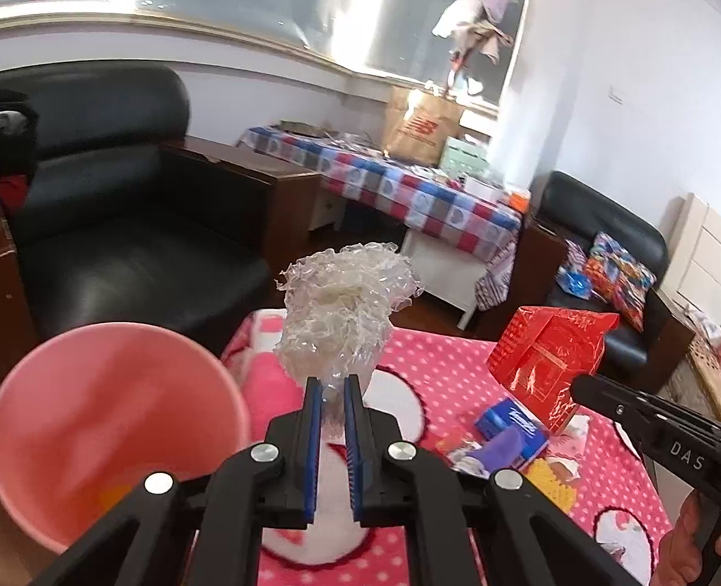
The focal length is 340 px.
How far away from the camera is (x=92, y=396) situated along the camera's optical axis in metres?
0.26

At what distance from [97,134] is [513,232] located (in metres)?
1.41

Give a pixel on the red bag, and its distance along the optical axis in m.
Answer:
[548,363], 0.201 m

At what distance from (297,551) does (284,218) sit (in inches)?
28.55

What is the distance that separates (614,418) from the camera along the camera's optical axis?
0.15 meters

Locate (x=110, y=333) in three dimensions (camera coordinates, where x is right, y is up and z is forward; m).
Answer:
(-0.235, -0.038, 0.261)

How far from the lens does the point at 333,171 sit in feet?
4.61

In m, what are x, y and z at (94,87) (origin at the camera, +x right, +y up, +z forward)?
(-0.735, 0.597, 0.618)

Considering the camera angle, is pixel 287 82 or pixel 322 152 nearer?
pixel 322 152

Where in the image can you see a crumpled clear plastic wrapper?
(342, 313)

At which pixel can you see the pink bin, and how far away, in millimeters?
(114, 424), 296 millimeters

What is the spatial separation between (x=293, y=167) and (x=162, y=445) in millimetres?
715

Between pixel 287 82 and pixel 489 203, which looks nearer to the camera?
pixel 489 203

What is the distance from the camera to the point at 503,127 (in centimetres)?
155.3

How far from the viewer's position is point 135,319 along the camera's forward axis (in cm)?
52.0

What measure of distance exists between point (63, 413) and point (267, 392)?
21.9 cm

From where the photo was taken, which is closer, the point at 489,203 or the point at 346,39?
the point at 489,203

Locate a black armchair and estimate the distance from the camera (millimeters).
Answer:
[114, 224], 745 millimeters

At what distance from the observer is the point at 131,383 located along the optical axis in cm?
29.3

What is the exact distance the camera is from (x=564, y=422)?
178 millimetres

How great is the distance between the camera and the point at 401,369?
0.38m
